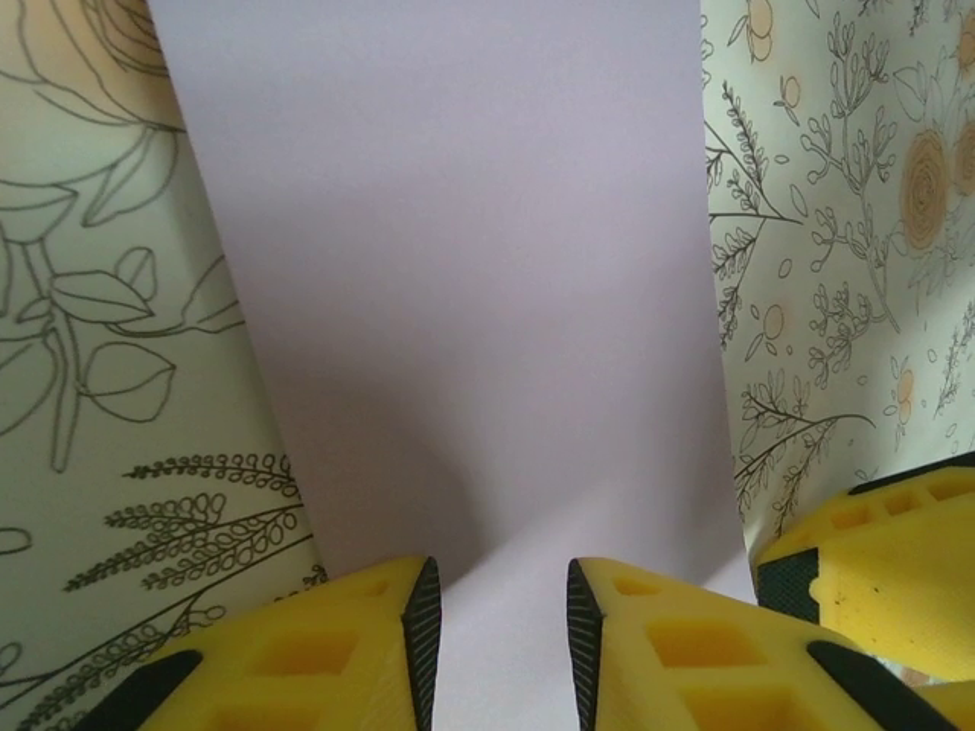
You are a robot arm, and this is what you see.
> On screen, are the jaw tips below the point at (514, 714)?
No
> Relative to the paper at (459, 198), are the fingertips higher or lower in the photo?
Lower
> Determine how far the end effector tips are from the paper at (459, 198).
Roughly 6.0 centimetres
